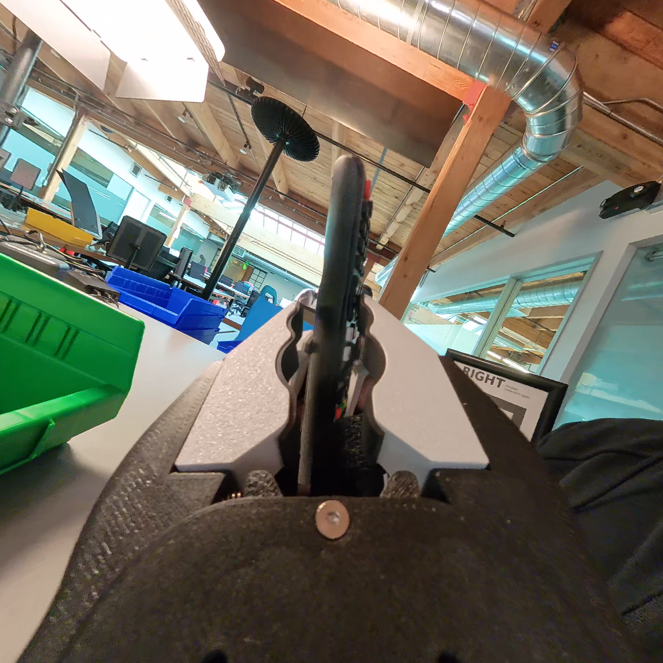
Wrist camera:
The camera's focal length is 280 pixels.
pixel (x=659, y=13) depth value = 1.56 meters
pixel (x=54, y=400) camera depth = 0.17 meters
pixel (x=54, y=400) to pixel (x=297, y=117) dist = 1.66 meters
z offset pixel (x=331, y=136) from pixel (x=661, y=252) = 1.87 meters
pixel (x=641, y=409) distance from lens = 1.56 meters
